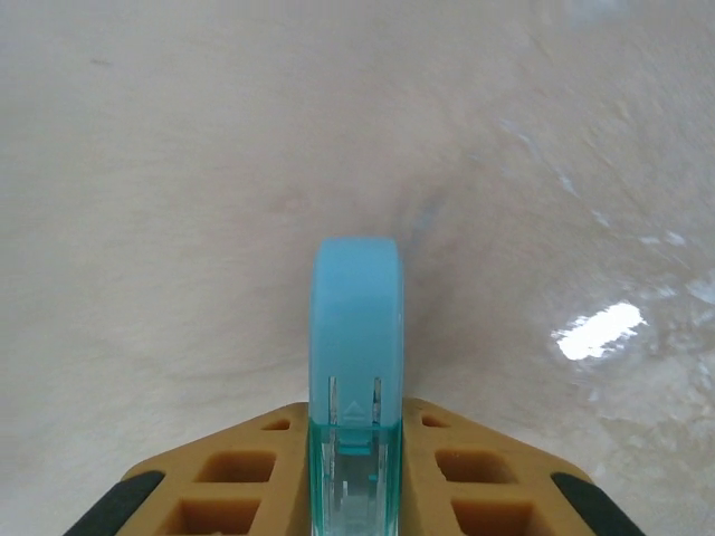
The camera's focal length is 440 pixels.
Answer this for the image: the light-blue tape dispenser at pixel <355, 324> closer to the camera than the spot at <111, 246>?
yes
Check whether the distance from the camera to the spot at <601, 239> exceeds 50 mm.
yes
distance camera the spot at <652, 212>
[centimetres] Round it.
9 cm
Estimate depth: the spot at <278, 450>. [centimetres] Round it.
7 cm
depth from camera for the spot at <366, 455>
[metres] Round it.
0.08 m
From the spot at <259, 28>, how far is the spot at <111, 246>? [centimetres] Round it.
7 cm
